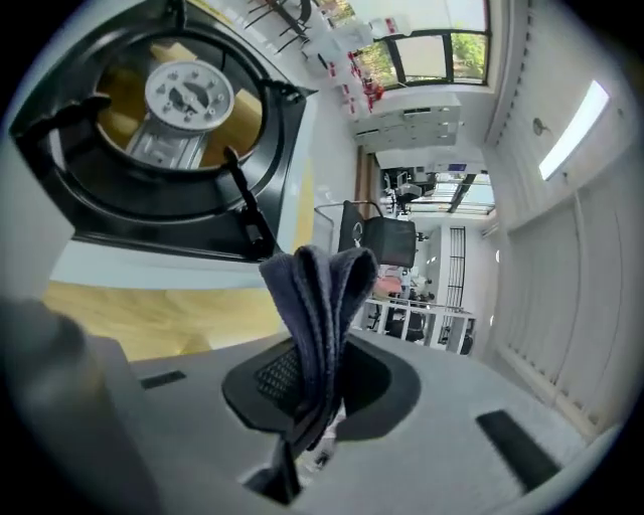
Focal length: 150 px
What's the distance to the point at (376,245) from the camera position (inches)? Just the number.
56.9
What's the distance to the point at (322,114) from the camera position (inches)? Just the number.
59.7
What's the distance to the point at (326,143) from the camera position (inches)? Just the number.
65.0
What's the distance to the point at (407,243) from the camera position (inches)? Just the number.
55.1
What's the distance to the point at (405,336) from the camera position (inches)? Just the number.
75.6
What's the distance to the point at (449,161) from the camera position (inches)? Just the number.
106.8
